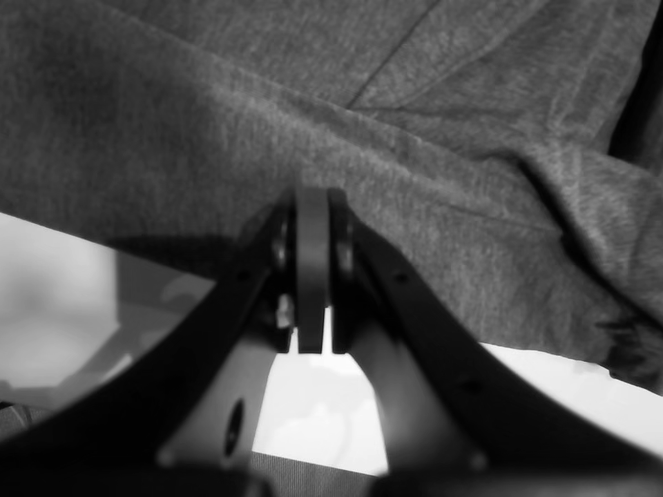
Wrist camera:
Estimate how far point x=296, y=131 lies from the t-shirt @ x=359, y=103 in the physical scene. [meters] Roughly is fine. 0.03 meters
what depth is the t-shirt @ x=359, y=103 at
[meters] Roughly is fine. 0.14 meters
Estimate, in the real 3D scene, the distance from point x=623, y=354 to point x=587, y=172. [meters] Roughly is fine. 0.09 meters
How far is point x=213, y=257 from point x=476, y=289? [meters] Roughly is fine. 0.10 meters
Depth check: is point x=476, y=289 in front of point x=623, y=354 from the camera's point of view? yes
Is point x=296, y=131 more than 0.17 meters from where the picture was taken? no
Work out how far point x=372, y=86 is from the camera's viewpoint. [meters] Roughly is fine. 0.14 meters
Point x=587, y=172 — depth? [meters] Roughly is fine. 0.15 meters
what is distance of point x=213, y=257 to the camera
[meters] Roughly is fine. 0.13 meters
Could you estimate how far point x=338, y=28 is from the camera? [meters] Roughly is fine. 0.14 meters
